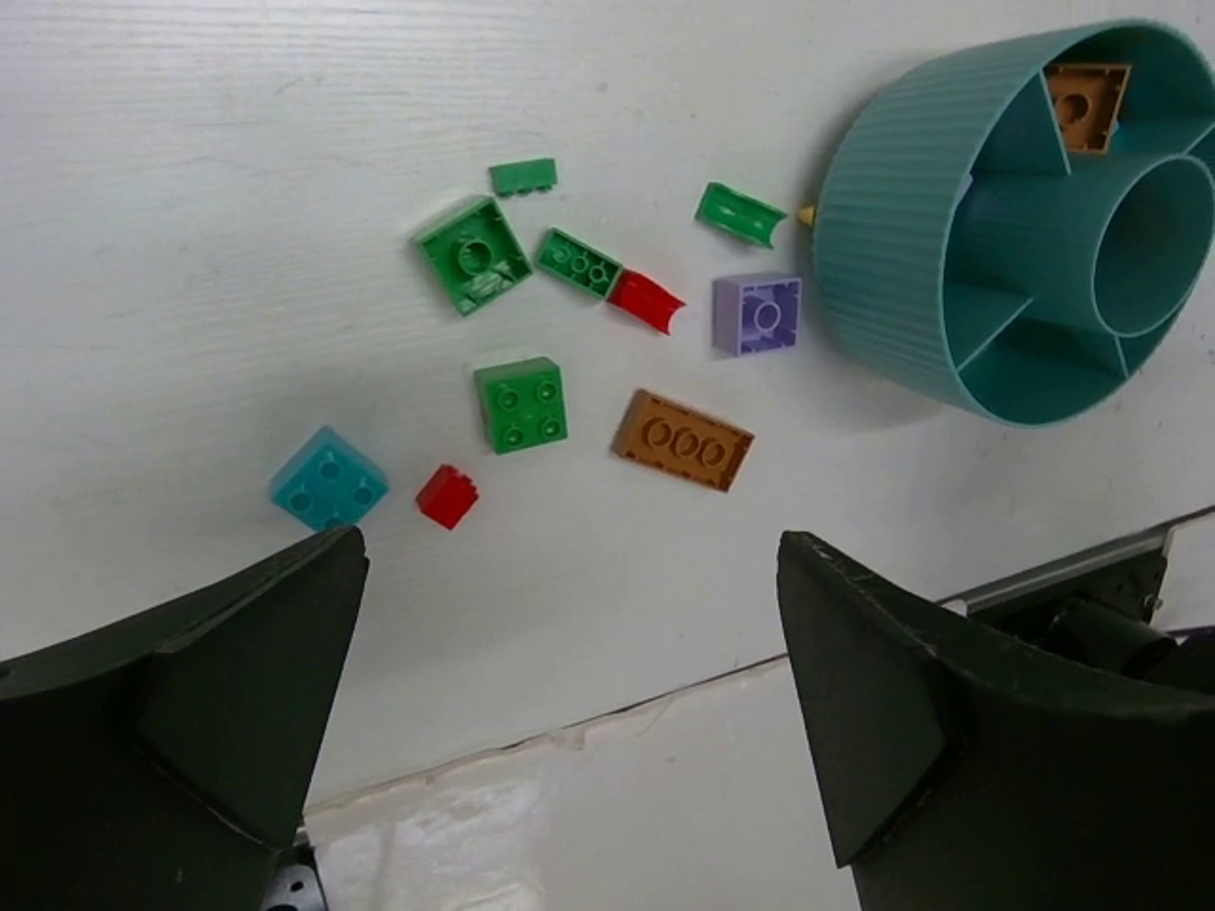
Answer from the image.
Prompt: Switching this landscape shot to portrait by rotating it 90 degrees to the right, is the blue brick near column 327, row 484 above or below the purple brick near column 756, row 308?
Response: above

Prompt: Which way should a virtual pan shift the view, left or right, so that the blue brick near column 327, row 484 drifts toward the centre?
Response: left

